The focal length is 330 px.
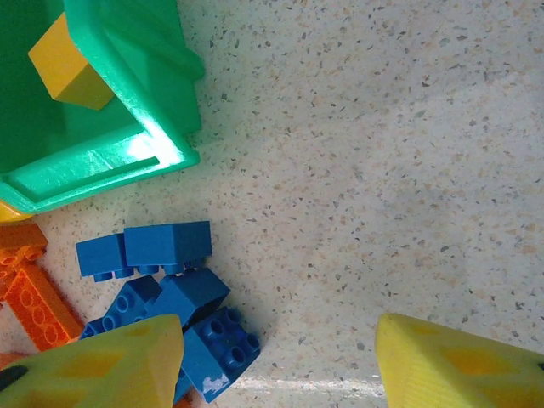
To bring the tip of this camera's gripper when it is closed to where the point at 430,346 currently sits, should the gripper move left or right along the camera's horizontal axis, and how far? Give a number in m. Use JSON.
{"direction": "right", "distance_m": 0.032}

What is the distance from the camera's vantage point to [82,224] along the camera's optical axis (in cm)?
22.2

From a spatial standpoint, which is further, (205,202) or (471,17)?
(205,202)

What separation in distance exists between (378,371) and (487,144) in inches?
4.37

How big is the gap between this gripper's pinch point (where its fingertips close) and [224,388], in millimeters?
75

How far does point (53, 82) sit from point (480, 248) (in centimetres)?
22.5

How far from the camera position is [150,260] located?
0.162 metres

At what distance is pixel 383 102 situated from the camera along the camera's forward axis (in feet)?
0.491

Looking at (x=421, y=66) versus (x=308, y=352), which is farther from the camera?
(x=308, y=352)

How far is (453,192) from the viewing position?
14.0 cm

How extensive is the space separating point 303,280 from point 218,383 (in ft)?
0.201

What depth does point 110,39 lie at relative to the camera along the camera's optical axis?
0.394ft

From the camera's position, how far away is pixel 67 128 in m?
0.217

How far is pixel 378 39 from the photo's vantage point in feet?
0.491

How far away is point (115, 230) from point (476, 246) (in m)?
0.200

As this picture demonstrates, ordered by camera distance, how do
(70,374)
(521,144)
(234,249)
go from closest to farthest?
(70,374) < (521,144) < (234,249)

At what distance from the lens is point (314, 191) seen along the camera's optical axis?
0.533ft

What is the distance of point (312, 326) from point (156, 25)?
15.7 centimetres

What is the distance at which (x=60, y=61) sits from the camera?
175mm

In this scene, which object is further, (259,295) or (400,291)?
(259,295)

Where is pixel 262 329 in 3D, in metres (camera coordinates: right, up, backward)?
(-0.006, -0.064, -0.175)

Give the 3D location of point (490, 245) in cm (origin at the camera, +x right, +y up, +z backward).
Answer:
(8.9, -1.6, -13.6)

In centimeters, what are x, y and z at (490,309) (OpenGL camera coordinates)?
(9.0, -4.2, -13.6)

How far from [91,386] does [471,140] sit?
5.95 inches

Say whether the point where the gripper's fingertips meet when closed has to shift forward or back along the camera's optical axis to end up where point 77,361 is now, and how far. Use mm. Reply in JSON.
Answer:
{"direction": "back", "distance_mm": 24}

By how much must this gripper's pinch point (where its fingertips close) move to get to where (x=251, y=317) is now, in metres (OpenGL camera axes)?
(-0.013, -0.024, -0.084)

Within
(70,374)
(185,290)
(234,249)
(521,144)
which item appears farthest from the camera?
(234,249)
